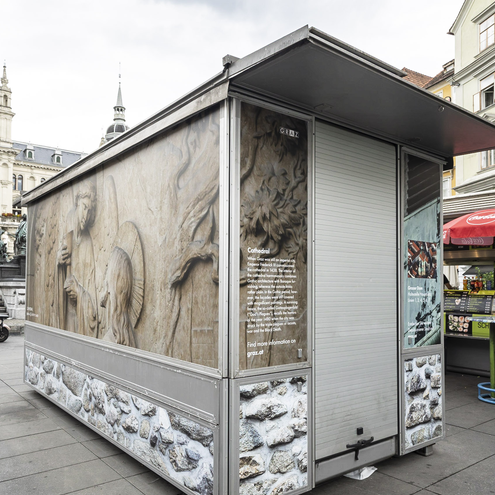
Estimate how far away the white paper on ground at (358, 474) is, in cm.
410.9
